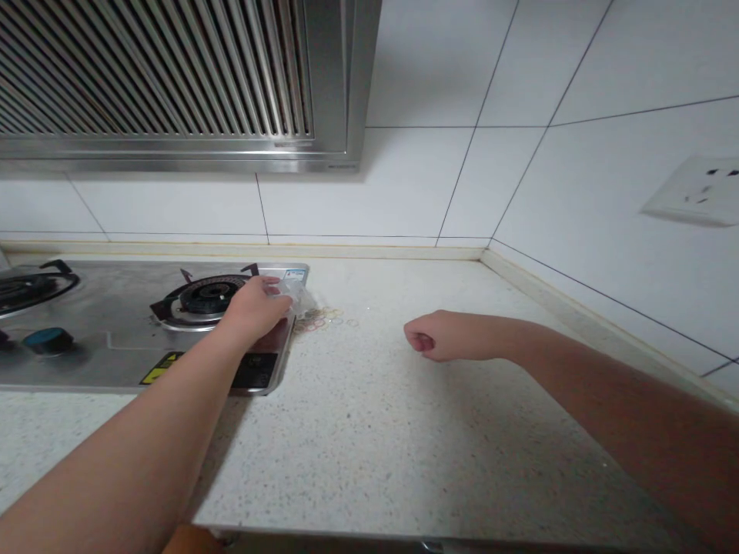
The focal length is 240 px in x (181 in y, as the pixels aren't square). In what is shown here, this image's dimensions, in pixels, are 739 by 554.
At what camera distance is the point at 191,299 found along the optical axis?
0.387 m

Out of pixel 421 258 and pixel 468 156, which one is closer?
pixel 468 156

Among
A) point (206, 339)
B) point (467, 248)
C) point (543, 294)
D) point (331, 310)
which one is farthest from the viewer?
point (467, 248)

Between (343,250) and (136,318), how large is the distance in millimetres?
491

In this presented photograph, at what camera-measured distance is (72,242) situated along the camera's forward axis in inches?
21.84

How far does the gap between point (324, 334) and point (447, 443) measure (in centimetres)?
21.0

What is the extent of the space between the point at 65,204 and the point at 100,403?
27.22 inches

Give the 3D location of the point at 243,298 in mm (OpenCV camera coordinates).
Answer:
(-161, 37, 285)

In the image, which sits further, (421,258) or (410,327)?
(421,258)

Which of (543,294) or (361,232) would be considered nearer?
(543,294)

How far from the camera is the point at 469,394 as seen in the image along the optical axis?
31.1cm

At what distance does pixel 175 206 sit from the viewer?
526mm

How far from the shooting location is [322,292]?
481 millimetres

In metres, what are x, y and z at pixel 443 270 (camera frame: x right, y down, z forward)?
(0.176, -0.023, 0.639)

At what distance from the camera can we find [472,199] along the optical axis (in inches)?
23.78

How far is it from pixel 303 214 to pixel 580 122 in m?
0.584

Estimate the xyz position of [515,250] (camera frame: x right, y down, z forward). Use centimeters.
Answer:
(33.0, -8.4, 62.1)

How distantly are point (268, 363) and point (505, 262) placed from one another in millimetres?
591

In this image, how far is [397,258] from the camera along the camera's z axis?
0.694 meters

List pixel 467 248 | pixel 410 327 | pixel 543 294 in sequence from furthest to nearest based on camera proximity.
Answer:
pixel 467 248 > pixel 543 294 > pixel 410 327

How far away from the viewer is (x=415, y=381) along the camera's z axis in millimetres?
317

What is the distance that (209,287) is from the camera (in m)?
0.415

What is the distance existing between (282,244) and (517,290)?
0.575m
